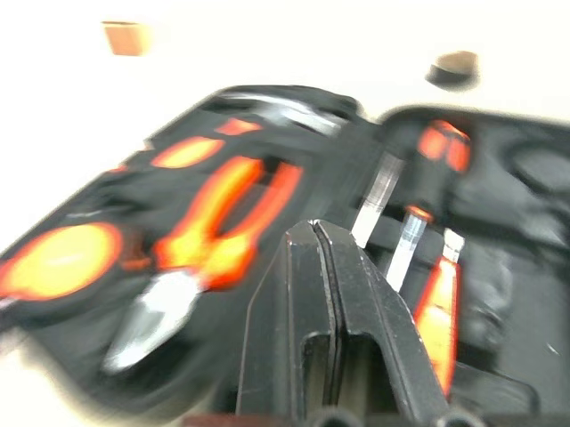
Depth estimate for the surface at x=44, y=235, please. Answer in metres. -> Close to 0.177 metres.
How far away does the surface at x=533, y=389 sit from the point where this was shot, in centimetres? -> Its depth is about 12.8 centimetres.
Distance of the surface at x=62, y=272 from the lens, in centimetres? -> Maybe 15.9 centimetres.
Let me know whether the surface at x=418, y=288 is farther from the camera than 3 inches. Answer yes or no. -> yes
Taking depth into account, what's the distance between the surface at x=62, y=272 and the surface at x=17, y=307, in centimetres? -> It comes to 2.3 centimetres.
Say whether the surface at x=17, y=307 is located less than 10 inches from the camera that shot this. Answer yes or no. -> yes
